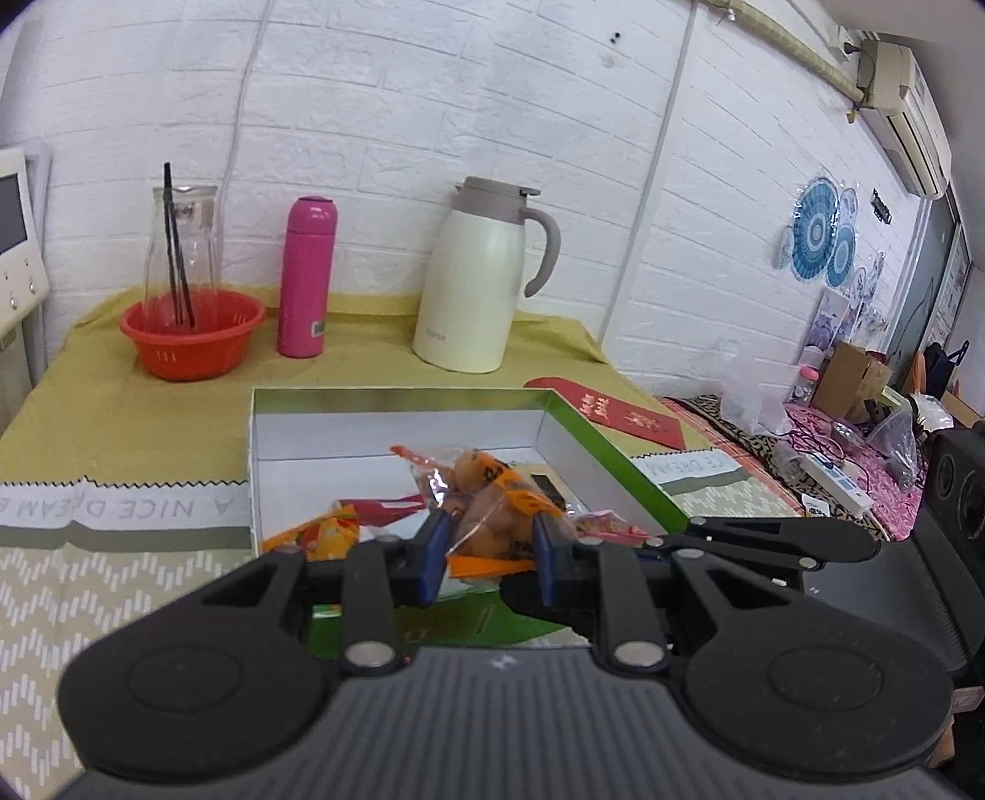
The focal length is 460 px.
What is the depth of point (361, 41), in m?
0.433
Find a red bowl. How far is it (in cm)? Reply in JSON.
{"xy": [196, 357], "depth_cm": 39.4}
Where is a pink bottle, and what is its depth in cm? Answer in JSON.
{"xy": [309, 245], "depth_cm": 47.9}
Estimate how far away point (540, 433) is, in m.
0.465
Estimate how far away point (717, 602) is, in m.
0.071
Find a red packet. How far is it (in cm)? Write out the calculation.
Pixel: (627, 418)
Edge pixels: (527, 382), (683, 437)
Span in the image = √((683 − 527)² + (437 − 382)²) = 165 px
Actual span ≈ 22.9 cm
Depth = focal length × actual span / span in the image = 460 × 22.9 / 165 = 63.8 cm
